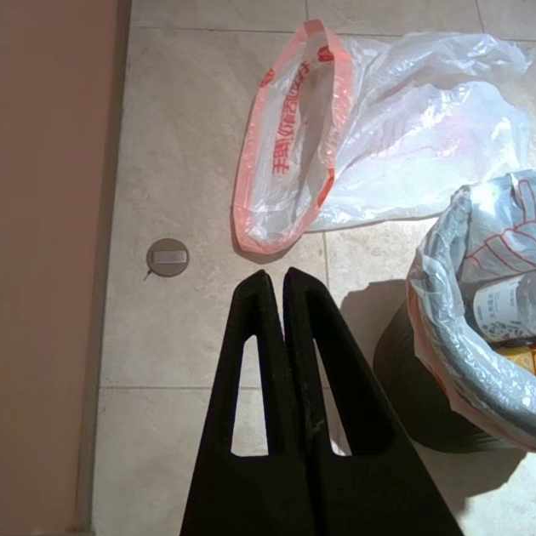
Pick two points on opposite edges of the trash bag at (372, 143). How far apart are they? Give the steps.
Physical size ≈ 41.7 cm
Edge pixels: (246, 133), (524, 155)
Size in the image = √((524 - 246)² + (155 - 133)²) = 279 px
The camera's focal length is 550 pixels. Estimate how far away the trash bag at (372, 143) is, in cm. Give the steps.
Depth = focal length × physical size / size in the image = 550 × 41.7 / 279 = 82.2 cm
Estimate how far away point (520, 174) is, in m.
0.50
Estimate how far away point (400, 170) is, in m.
0.83
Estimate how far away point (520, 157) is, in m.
0.81
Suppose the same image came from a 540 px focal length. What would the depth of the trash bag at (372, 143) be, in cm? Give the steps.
Depth = focal length × physical size / size in the image = 540 × 41.7 / 279 = 80.7 cm
